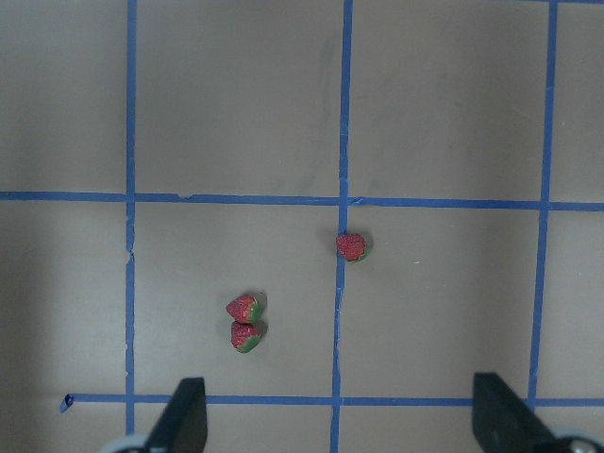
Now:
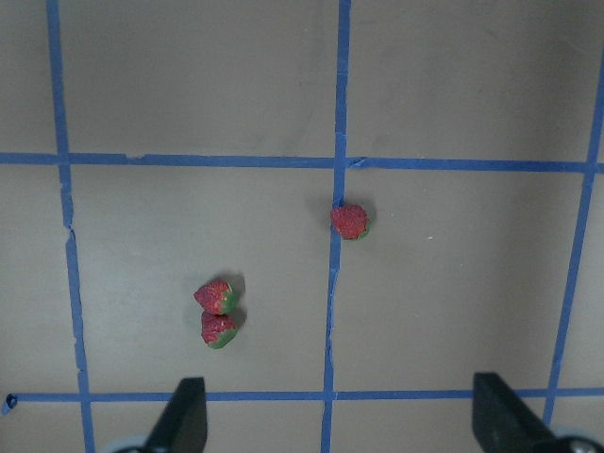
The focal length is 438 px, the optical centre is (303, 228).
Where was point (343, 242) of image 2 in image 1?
[346, 264]
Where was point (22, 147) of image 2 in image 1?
[100, 189]
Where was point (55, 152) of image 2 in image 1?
[124, 192]
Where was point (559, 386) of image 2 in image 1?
[537, 396]
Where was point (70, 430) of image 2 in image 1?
[114, 429]
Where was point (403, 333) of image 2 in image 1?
[399, 344]
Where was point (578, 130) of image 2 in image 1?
[531, 176]
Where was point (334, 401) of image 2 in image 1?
[341, 406]
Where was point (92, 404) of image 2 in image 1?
[136, 405]
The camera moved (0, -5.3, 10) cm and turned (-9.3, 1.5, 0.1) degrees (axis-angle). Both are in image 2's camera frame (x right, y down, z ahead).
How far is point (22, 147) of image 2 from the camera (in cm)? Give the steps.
Same point in image 1: (100, 189)
Lens distortion: small
With the camera's turn undone = (100, 189) rotated by (9.3, -1.5, -0.1) degrees = (80, 115)
Parallax in x = 80 - 22 = 58 px
Pixels from centre = 80 - 303 = -223 px
Depth = (focal length · move right - pixels from centre · move ahead) / parallax = (438 · 0 - (-223) · 10) / 58 = (0 - (-2230)) / 58 = 2230 / 58 = 38.4 cm
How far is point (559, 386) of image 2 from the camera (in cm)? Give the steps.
Same point in image 1: (537, 396)
Lens distortion: small
With the camera's turn undone = (537, 396) rotated by (9.3, -1.5, -0.1) degrees = (512, 317)
Parallax in y = 317 - 386 = -69 px
Pixels from centre = 317 - 228 = 89 px
Depth = (focal length · move down - pixels from centre · move ahead) / parallax = (438 · (-5.3) - 89 · 10) / (-69) = (-2321.4 - 890) / (-69) = -3211.4 / (-69) = 46.5 cm
